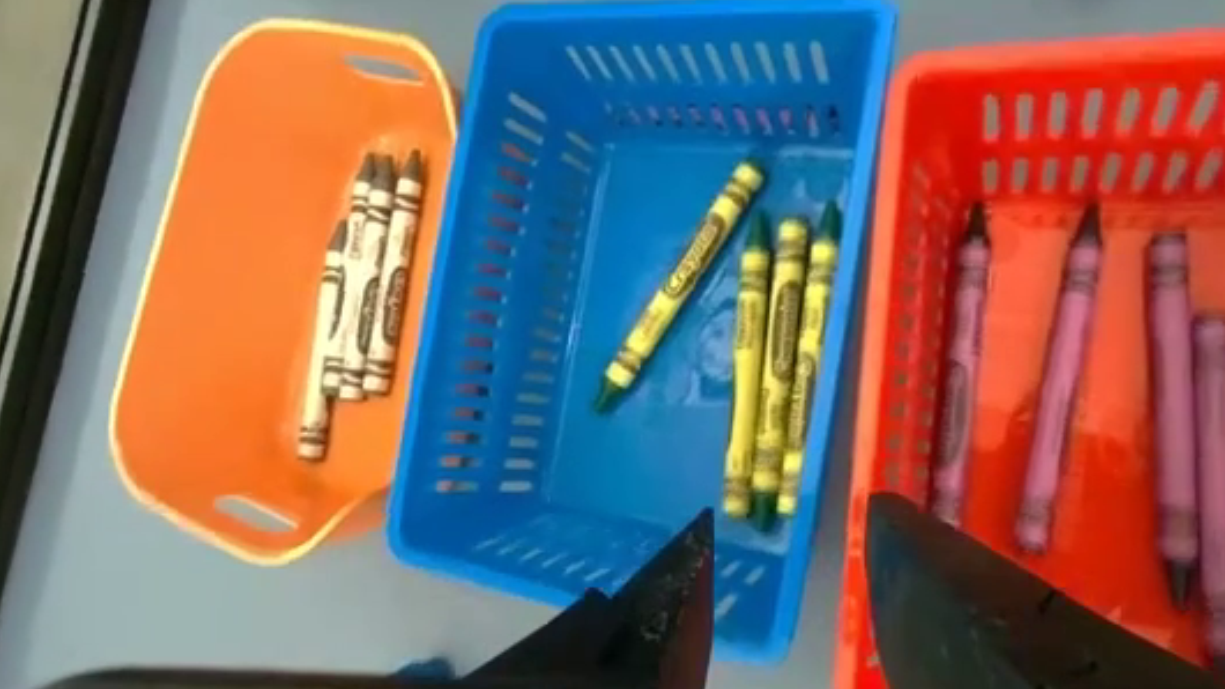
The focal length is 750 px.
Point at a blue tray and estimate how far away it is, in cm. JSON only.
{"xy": [581, 278], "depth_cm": 24.6}
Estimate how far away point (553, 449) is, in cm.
24.5
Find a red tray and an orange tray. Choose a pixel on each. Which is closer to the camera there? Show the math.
Red tray: at (1112, 345), depth ≈ 19.1 cm
Orange tray: at (260, 324), depth ≈ 27.1 cm
Depths: 19.1 < 27.1
Answer: red tray
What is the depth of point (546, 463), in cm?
24.5
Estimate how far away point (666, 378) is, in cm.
23.5
